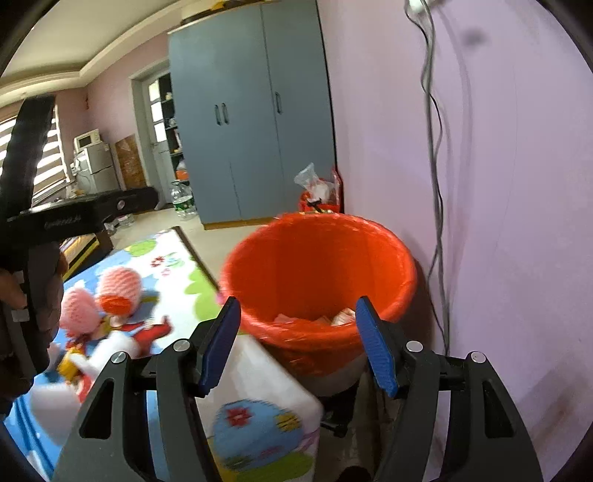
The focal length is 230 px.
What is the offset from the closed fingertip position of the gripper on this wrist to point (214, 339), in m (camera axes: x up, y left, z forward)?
(-0.002, 0.035, -0.047)

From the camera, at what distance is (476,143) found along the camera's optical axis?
0.14 m

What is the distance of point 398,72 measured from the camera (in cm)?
26.0

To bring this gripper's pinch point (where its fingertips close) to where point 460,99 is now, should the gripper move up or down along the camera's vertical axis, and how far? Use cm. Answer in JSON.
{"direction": "up", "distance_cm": 17.6}

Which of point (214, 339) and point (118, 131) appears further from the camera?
point (118, 131)

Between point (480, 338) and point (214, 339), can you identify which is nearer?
point (214, 339)

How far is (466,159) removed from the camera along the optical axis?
0.540 feet

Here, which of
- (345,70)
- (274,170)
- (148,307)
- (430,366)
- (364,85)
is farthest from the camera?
(274,170)

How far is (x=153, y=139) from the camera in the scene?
255.6cm

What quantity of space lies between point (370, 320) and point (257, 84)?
173.0cm

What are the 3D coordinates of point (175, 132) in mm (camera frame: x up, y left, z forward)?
(1287, 1418, 2111)

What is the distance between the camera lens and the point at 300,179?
1.56 meters

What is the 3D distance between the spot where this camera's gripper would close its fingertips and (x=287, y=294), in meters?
0.32

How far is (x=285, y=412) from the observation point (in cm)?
16.4

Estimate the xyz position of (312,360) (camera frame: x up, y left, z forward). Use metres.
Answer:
(-0.121, -0.015, 0.215)

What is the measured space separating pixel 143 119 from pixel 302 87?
2529mm

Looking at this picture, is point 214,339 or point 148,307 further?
point 148,307

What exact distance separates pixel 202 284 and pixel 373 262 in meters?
0.28

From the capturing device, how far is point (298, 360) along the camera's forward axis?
0.21 metres

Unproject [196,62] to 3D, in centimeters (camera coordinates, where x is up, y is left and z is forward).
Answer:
(139.0, 78.5, 119.8)

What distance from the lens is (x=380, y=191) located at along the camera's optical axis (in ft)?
1.70

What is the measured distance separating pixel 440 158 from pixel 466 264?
0.402ft

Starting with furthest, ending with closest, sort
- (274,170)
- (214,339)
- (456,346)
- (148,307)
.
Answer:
(274,170), (148,307), (456,346), (214,339)

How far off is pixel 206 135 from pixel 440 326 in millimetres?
1828

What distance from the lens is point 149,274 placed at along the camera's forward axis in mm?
378

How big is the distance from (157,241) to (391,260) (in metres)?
0.53

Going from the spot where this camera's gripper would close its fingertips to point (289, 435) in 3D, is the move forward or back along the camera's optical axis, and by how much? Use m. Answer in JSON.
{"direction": "forward", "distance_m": 0.023}
